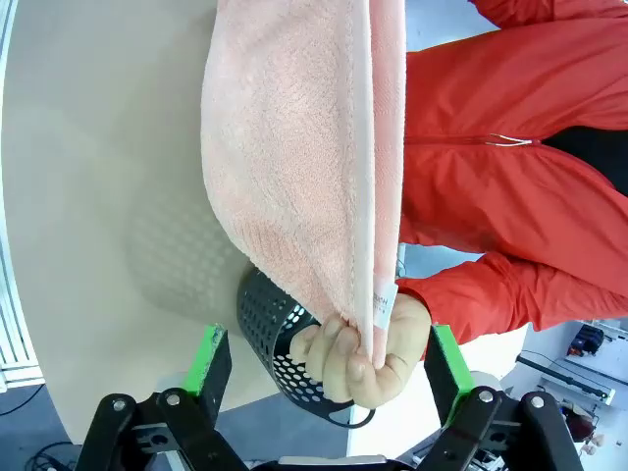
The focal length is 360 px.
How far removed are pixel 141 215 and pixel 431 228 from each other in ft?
1.636

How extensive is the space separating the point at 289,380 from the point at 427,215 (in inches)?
14.40

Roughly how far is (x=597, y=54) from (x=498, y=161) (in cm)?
23.3

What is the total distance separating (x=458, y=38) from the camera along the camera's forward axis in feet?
7.099

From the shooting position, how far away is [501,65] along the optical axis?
43.0cm

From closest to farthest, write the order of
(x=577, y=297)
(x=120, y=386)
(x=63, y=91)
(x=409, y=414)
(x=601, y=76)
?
1. (x=601, y=76)
2. (x=63, y=91)
3. (x=577, y=297)
4. (x=120, y=386)
5. (x=409, y=414)

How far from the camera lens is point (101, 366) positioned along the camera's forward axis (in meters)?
0.503

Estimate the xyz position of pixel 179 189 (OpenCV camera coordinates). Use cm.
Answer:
(-21.6, -8.2, 53.4)

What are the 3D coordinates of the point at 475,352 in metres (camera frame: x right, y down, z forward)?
(0.606, 0.419, 1.210)

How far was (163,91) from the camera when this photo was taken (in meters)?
0.484

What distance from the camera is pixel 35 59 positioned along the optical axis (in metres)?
0.352

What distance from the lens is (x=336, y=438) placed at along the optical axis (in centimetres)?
224.9

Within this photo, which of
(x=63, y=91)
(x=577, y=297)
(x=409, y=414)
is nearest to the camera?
(x=63, y=91)

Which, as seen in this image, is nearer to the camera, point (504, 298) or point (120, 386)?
point (504, 298)

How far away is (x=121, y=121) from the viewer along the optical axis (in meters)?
0.458

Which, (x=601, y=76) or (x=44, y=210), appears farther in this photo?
(x=44, y=210)

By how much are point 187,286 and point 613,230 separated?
0.665 metres

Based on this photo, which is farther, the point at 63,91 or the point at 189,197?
the point at 189,197

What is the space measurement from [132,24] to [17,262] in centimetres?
40.3

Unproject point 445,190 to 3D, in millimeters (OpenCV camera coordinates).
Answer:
(208, -81, 538)

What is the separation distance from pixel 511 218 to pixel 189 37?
0.573 metres

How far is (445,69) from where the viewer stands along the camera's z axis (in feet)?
1.662

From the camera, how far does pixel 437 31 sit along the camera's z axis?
202.7 cm
